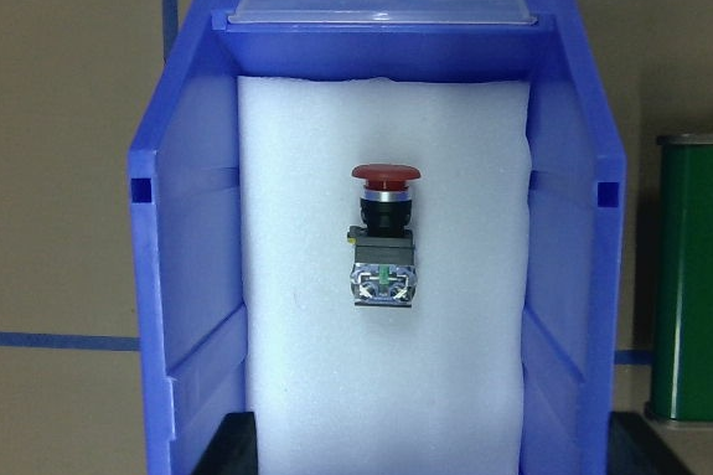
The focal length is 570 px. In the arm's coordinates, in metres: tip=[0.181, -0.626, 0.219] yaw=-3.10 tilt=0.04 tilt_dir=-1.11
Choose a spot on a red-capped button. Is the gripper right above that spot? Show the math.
Red-capped button: at (382, 177)
Where the gripper would land: (421, 288)
Gap right in the picture: about -0.020 m
Gap up in the picture: about 0.067 m
Picture right, in the arm's axes = (cos(yaw), sin(yaw)) = (cos(-3.10), sin(-3.10)) = (-0.999, -0.042)
Picture up, in the arm's axes = (-sin(yaw), cos(yaw)) = (0.042, -0.999)
Move = gap right * picture right + gap up * picture up = -0.020 * (-0.999, -0.042) + 0.067 * (0.042, -0.999) = (0.023, -0.066) m
Target = tip + move = (0.181, -0.626) + (0.023, -0.066) = (0.204, -0.692) m
Distance to move = sqrt(0.023^2 + (-0.066)^2) = 0.070 m
Lined up (within 0.02 m)? 0.070 >= 0.02, so no
